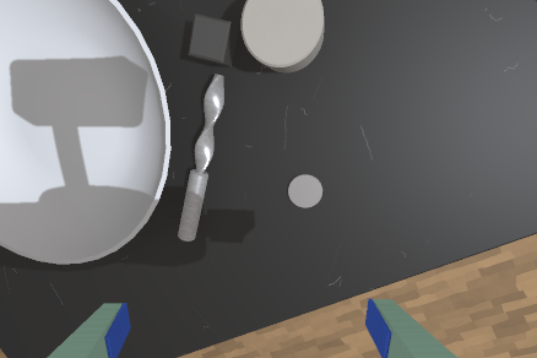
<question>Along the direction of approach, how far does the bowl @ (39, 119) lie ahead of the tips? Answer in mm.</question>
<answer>156 millimetres</answer>
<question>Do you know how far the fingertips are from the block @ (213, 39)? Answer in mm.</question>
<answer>150 millimetres</answer>
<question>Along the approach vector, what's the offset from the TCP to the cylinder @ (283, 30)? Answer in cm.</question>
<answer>9.0 centimetres</answer>
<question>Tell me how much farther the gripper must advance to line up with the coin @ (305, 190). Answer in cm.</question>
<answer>11.4 centimetres</answer>
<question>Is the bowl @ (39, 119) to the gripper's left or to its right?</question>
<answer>Left</answer>
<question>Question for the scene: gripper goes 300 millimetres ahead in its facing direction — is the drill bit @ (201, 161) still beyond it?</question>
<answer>No</answer>
